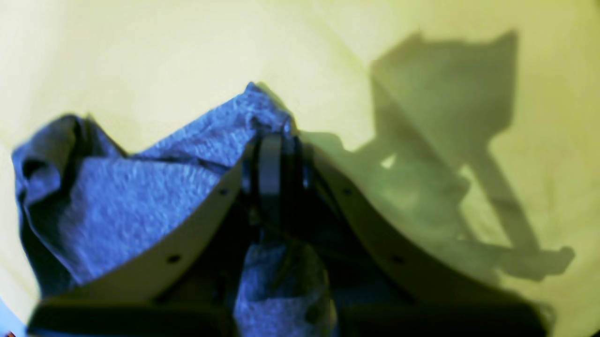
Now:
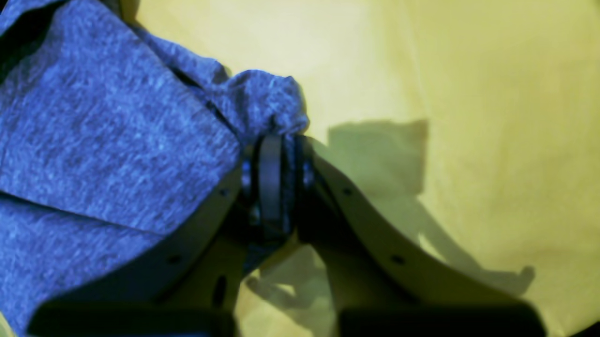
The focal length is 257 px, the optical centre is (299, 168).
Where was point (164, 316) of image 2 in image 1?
on the gripper
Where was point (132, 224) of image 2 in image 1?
hidden
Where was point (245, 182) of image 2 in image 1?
on the gripper
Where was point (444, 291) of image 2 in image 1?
on the gripper
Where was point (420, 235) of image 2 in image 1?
hidden
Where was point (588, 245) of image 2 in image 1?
out of view
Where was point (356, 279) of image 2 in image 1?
on the gripper
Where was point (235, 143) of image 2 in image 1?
hidden
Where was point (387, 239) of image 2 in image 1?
on the gripper
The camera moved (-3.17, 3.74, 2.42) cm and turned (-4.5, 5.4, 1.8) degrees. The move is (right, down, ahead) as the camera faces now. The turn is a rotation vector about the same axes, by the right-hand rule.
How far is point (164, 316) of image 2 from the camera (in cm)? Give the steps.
Same point in image 1: it moves with the camera, so can't triangulate
Depth ≈ 3.8 cm
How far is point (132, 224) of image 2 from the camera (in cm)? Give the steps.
Same point in image 1: hidden, so can't triangulate
Depth ≈ 13.1 cm
